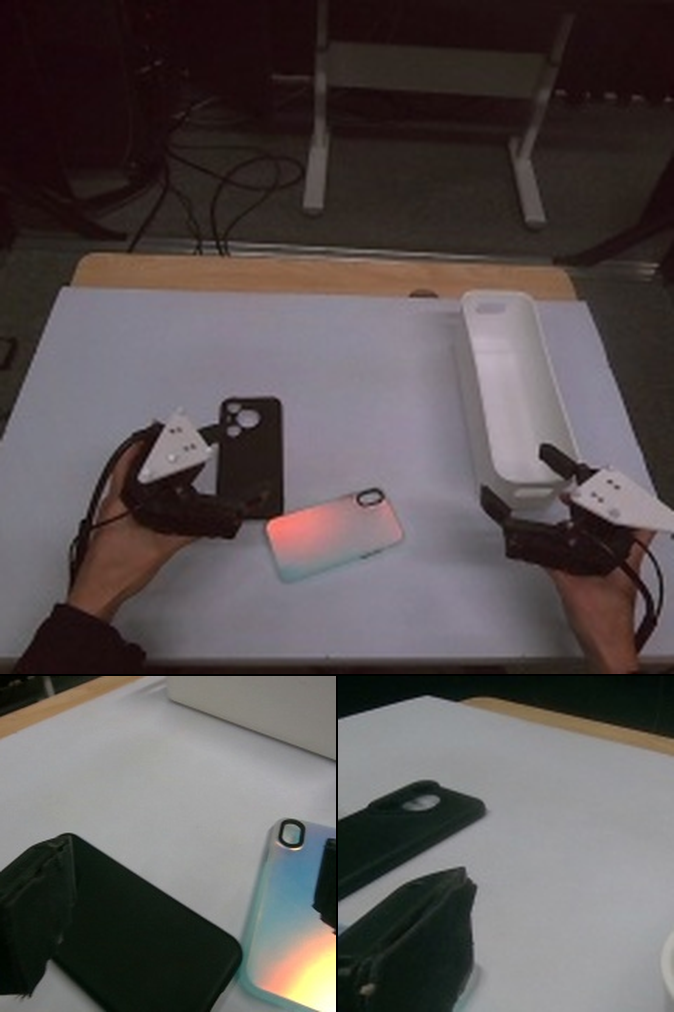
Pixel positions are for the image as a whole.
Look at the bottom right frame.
[request] How far is the point at [458, 858] from me, looking through this camera?
[reply] ~0.344 m
[request] The point at [547, 986] is less than 0.4 m from camera, true?
[reply] yes
[request] If you measured from the camera, would the point at [622, 948] or the point at [635, 720] be closer?
[reply] the point at [622, 948]
[request] Range to the point at [540, 751]?
[reply] ~0.508 m
[request] In this picture, how far from the camera is the point at [499, 965]?
[reply] ~0.250 m
[request] camera to the point at [581, 854] distance pls
[reply] ~0.328 m
[request] The point at [635, 720] from the point at [622, 948], distance?
[reply] ~1.490 m
